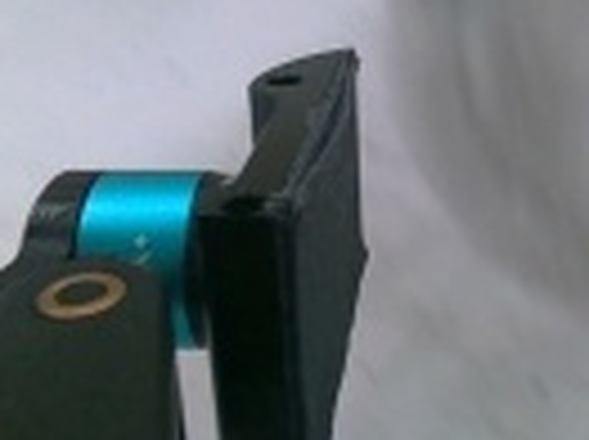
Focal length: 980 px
Q1. Taking the spot at (204, 208) as the reference, how far behind it is the spot at (204, 132) in depth?
A1. 13.1 centimetres

Q2. From the camera's point of view, how much farther is the spot at (114, 83) than the spot at (303, 424)?
A2. 13.3 centimetres

Q3. From the camera, how far is the spot at (528, 406)?
A3. 17.6 centimetres

Q4. Quick one: the spot at (281, 127) or the spot at (200, 51), which is farther out from the camera?
A4. The spot at (200, 51)

Q5. Please determine how far apart the spot at (303, 424) and the spot at (281, 127) are.
A5. 2.7 centimetres

Q6. Work out how far the spot at (204, 132) is from the spot at (528, 406).
A6. 8.9 centimetres

